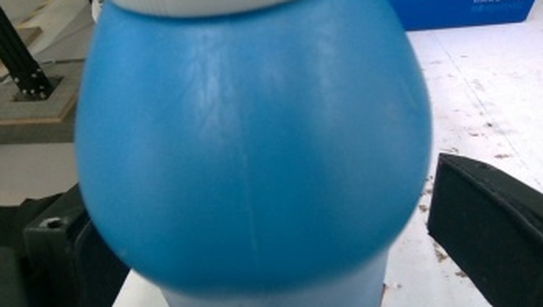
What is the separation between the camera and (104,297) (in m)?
0.077

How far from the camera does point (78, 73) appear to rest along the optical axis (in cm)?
160.3

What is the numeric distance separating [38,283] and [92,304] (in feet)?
0.040

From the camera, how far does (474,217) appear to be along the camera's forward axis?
0.081 meters

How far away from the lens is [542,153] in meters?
0.244

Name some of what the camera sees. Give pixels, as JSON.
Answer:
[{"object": "bottle", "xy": [249, 153]}]

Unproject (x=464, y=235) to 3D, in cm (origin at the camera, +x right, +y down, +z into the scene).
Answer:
(4.5, 1.9, 8.5)

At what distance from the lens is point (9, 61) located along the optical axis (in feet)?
4.571

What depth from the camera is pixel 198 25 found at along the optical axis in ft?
0.105

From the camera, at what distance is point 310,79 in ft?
0.124

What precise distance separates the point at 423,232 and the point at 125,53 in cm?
20.7

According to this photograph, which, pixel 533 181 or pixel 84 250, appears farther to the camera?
pixel 533 181

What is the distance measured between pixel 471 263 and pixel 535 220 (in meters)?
0.021

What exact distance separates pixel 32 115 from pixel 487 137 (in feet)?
5.318

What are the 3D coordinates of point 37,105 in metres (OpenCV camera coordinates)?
(-0.988, -0.202, 1.456)

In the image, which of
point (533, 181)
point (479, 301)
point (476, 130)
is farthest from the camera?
point (476, 130)

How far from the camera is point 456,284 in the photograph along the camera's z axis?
0.187 meters

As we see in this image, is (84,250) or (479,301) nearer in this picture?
(84,250)
